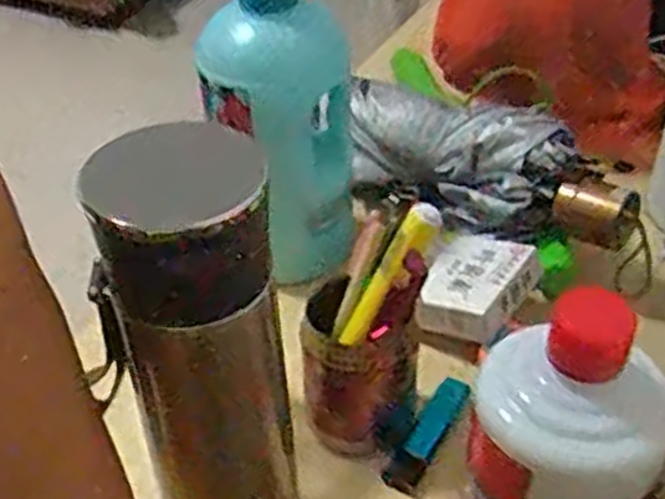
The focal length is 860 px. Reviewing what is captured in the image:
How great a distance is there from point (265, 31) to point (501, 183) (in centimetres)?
18.5

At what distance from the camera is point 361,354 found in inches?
17.05

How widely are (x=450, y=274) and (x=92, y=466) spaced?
0.966 ft

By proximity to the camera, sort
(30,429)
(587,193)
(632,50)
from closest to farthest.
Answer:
(30,429)
(587,193)
(632,50)

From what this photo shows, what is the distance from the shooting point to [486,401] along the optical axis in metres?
0.34

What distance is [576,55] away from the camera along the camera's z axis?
714mm

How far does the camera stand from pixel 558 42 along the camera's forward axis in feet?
2.39

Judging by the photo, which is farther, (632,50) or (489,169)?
(632,50)

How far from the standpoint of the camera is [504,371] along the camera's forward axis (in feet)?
1.10

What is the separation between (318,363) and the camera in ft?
1.48

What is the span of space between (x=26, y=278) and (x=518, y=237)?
369 mm

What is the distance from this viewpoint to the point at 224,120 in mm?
537

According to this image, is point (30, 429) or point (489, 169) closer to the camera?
point (30, 429)

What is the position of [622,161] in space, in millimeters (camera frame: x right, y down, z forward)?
(244, -74, 728)

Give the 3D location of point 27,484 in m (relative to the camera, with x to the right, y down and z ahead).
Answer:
(-0.109, 0.084, 0.306)

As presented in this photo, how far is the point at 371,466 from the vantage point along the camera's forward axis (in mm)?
481

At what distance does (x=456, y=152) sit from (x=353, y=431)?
0.22 metres

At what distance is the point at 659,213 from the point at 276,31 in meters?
0.38

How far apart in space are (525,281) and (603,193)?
0.08 metres

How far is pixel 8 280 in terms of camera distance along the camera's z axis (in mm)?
289

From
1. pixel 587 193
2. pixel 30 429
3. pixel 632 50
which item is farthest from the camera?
pixel 632 50

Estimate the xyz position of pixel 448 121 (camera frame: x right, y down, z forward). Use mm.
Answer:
(82, -90, 614)

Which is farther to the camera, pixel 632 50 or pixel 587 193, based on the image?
pixel 632 50
